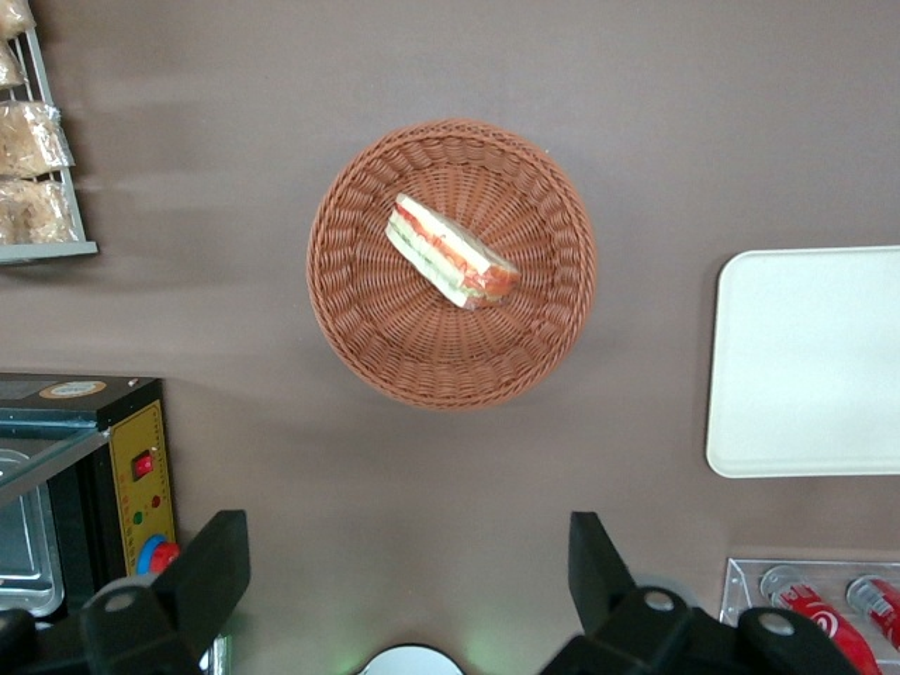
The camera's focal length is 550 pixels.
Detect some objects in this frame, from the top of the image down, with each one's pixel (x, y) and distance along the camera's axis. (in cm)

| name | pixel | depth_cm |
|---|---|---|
| gray metal rack | [26, 47] | 55.9 |
| bagged bread | [33, 142] | 53.9 |
| bagged bread | [44, 213] | 56.0 |
| bagged bread | [471, 276] | 48.1 |
| brown wicker basket | [388, 325] | 61.1 |
| white rectangular tray | [806, 374] | 61.8 |
| black toaster oven | [86, 494] | 55.3 |
| red soda can | [785, 587] | 66.4 |

